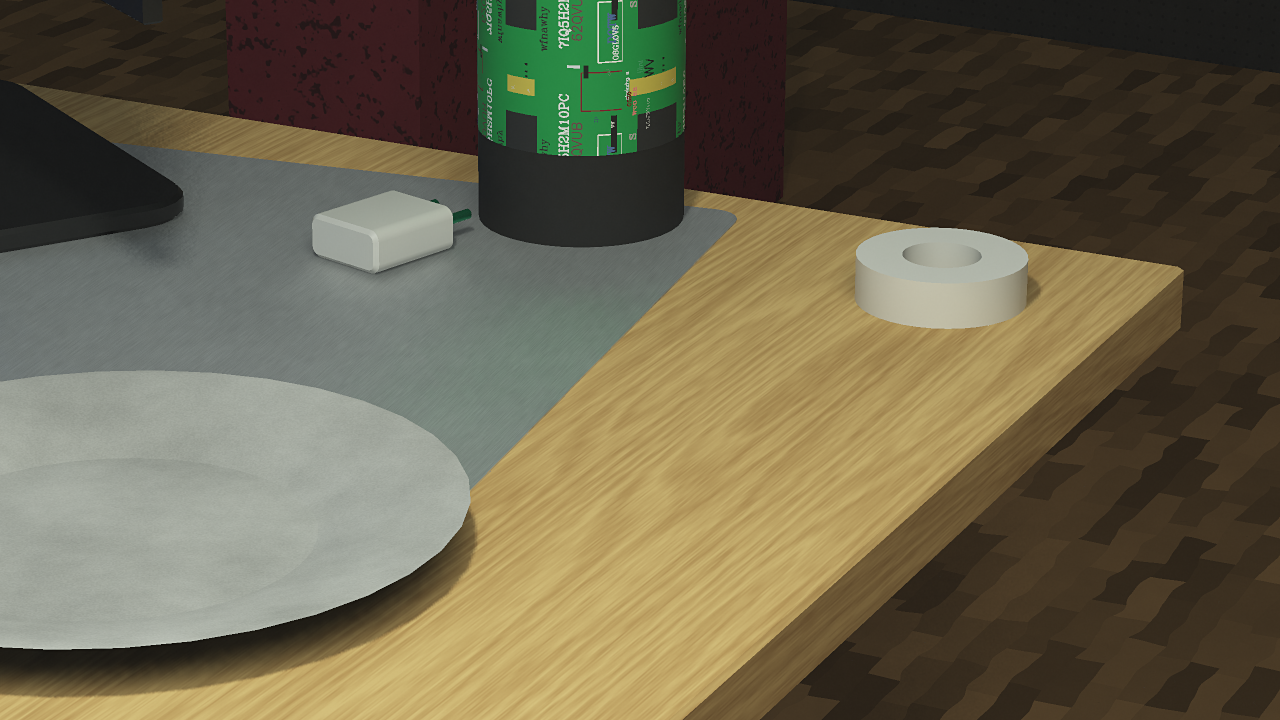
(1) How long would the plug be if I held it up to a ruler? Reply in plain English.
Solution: Somewhere around 0.06 m.
